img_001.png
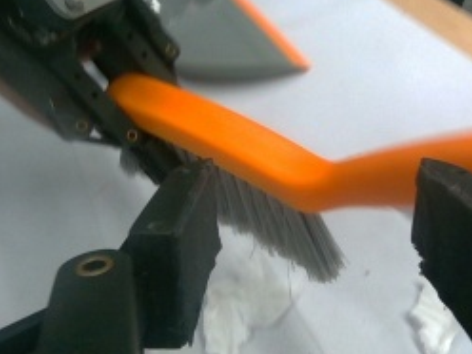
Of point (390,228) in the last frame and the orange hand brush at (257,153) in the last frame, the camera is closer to the orange hand brush at (257,153) in the last frame.
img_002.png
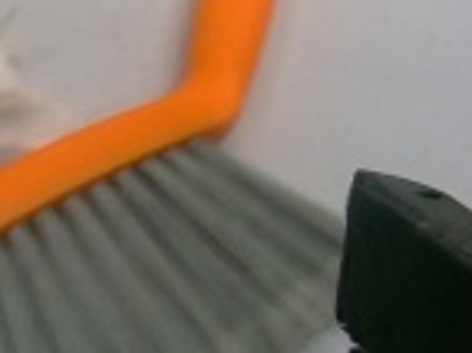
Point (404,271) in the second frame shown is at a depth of 91mm.
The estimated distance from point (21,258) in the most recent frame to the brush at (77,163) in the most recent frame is 29mm.
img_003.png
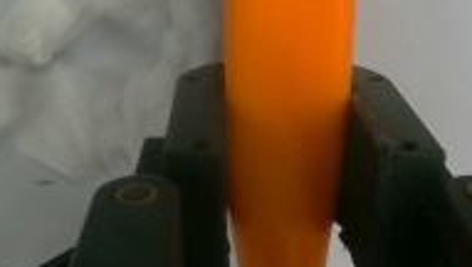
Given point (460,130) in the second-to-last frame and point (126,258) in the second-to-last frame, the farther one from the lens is point (460,130) in the second-to-last frame.
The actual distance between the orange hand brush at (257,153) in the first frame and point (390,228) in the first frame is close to 164mm.
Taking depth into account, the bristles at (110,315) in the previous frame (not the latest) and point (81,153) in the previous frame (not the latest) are 43mm apart.
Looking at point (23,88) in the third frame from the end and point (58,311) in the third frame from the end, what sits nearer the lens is point (58,311) in the third frame from the end.
